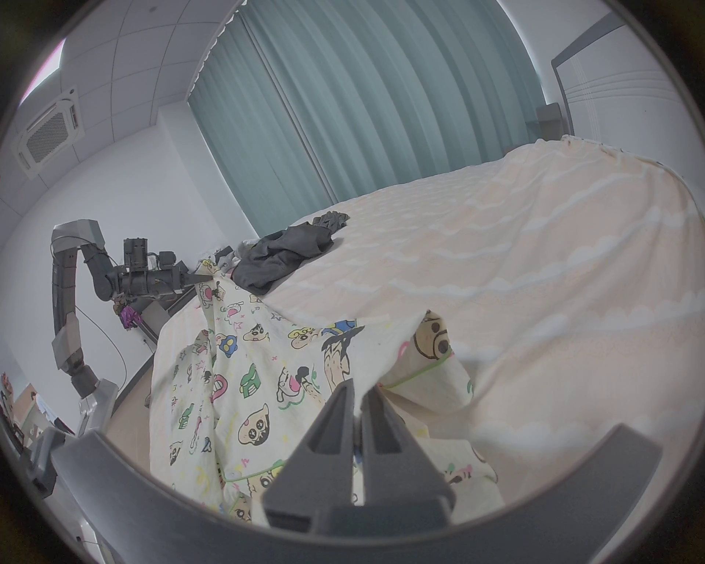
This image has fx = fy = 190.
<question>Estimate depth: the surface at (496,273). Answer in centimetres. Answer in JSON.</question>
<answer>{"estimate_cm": 17.6}</answer>
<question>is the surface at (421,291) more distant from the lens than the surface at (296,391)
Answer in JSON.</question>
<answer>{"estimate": true}</answer>
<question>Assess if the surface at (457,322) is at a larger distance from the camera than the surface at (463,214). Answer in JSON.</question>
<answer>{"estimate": false}</answer>
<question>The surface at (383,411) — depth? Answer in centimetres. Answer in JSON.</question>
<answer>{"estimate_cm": 6.4}</answer>
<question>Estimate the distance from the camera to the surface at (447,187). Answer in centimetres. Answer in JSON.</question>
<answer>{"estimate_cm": 58.3}</answer>
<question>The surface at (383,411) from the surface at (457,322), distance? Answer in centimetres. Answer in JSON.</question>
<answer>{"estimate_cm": 13.7}</answer>
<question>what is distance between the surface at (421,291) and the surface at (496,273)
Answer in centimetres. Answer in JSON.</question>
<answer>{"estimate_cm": 9.0}</answer>
